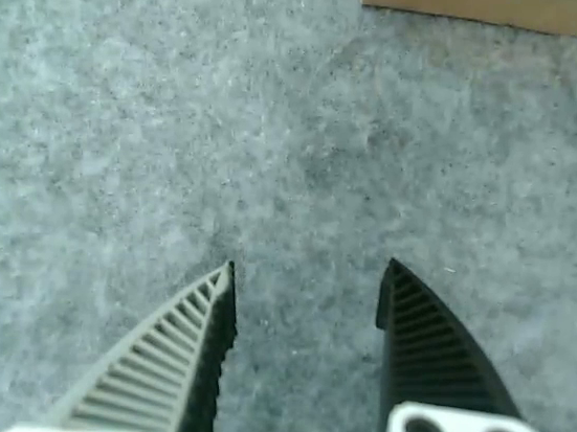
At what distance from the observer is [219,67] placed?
0.175 metres

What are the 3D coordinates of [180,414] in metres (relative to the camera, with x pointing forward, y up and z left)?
(0.084, -0.036, 0.019)

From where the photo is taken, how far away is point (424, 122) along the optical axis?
6.84 inches

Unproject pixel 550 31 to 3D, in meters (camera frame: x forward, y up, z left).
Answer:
(0.185, 0.071, -0.101)

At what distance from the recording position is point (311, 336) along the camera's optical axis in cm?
15.5

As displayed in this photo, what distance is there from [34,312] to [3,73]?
8.6cm

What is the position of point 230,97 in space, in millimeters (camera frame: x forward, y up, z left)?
(172, 43, 21)

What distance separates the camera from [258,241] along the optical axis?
0.528 feet

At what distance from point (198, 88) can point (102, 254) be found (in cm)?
6.8

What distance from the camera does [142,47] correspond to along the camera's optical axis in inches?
6.90

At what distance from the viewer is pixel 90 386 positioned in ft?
0.295

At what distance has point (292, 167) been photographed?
0.168m

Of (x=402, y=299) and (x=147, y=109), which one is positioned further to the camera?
(x=147, y=109)

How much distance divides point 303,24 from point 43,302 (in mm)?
135

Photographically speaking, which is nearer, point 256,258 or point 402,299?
point 402,299

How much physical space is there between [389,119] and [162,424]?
0.427 ft

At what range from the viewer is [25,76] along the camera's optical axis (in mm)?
170

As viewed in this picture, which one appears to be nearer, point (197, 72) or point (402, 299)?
point (402, 299)

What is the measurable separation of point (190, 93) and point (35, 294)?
3.39 inches

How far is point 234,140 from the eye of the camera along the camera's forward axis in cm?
16.9

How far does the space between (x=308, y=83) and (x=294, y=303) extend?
81 millimetres
